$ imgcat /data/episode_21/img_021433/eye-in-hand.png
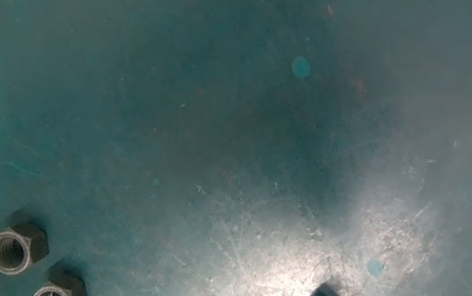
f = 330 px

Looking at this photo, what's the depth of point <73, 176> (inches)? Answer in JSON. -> {"estimate_in": 7.3}
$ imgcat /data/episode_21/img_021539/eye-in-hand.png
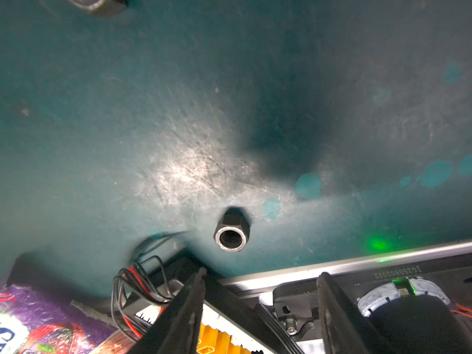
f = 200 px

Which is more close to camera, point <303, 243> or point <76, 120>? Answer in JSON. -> {"estimate": "point <76, 120>"}
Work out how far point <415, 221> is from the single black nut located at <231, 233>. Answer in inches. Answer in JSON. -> {"estimate_in": 4.9}
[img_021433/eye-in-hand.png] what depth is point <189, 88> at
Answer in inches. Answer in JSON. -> {"estimate_in": 6.8}
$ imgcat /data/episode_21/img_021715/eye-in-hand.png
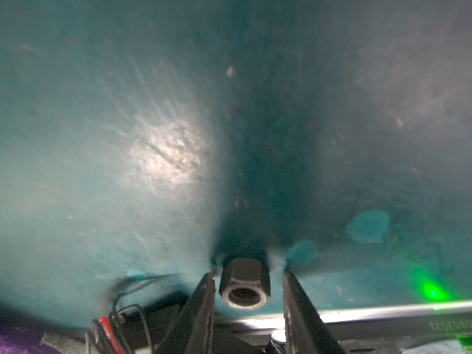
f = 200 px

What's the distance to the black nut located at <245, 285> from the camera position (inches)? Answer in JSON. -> {"estimate_in": 3.3}
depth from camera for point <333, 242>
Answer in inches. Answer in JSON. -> {"estimate_in": 3.3}
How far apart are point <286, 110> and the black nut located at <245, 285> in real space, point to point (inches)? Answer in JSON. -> {"estimate_in": 2.6}
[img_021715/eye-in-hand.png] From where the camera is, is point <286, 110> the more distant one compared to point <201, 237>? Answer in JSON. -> {"estimate": false}
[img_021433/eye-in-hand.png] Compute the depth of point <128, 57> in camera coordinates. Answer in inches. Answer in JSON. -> {"estimate_in": 7.0}
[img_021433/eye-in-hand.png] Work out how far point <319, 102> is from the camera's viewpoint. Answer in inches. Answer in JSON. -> {"estimate_in": 6.4}
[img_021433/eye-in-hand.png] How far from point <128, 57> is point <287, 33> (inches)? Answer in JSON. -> {"estimate_in": 3.2}
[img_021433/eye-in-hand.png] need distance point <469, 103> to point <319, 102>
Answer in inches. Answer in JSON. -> {"estimate_in": 2.9}
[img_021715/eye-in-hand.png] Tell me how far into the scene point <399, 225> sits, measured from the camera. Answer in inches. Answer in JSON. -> {"estimate_in": 3.0}
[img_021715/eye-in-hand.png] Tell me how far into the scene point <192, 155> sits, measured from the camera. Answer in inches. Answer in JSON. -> {"estimate_in": 2.6}
